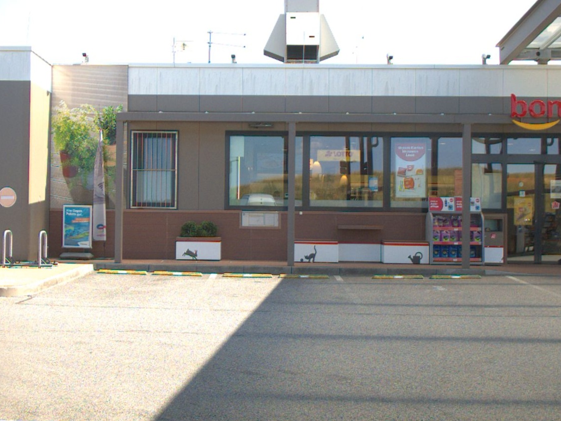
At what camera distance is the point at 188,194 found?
732 inches

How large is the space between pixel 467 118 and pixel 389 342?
9140 millimetres

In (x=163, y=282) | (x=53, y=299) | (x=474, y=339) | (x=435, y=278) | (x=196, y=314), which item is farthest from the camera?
(x=435, y=278)

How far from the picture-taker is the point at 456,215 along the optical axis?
730 inches

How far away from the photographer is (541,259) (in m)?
18.9

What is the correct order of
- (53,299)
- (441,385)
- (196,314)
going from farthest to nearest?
(53,299), (196,314), (441,385)

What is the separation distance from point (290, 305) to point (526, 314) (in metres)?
3.34

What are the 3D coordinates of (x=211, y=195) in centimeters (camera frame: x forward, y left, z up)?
(1861, 161, 33)

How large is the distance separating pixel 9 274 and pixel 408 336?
7730 mm

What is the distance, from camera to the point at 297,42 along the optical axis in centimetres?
2072

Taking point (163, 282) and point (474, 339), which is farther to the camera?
point (163, 282)

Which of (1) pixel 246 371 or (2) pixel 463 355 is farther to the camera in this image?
(2) pixel 463 355

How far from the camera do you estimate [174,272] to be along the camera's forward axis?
16023mm

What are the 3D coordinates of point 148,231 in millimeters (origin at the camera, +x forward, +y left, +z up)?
(18532, 3074, -463)

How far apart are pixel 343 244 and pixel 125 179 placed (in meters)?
5.22

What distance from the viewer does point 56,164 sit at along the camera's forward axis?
18.5m

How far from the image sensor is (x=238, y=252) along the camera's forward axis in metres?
18.6

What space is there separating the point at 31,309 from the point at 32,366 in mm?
3838

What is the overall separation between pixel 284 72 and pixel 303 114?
2.00m

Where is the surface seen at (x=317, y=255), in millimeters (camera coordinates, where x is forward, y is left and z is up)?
(18102, -826, -961)

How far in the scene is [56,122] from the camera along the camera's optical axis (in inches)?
728

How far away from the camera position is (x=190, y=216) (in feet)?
60.9

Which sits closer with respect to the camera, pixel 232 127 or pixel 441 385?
pixel 441 385
